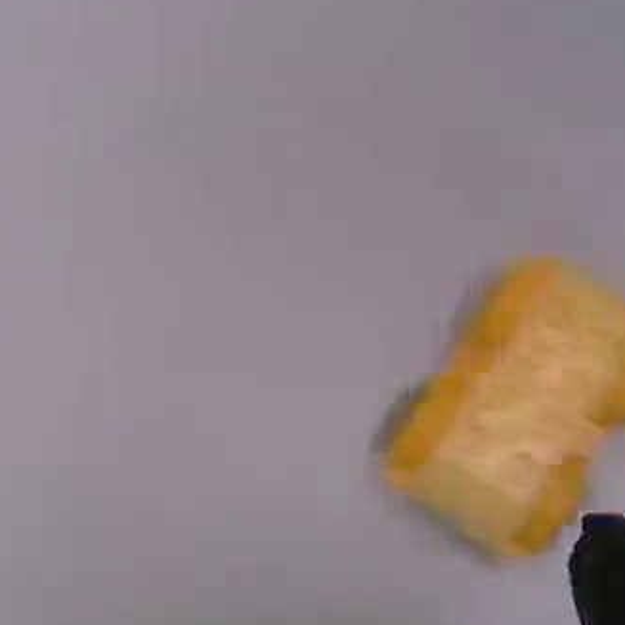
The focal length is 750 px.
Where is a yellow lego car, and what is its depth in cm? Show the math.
Pixel: (559, 356)
Endpoints: (451, 520), (608, 289)
Apparent size = √((608 - 451)² + (520 - 289)²) = 279 px
Physical size ≈ 9.2 cm
Distance from the camera = focal length · physical size / apparent size = 750 · 9.2 / 279 = 24.7 cm
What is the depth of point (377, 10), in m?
0.321
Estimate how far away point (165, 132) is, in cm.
32.0
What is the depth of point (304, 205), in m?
0.298
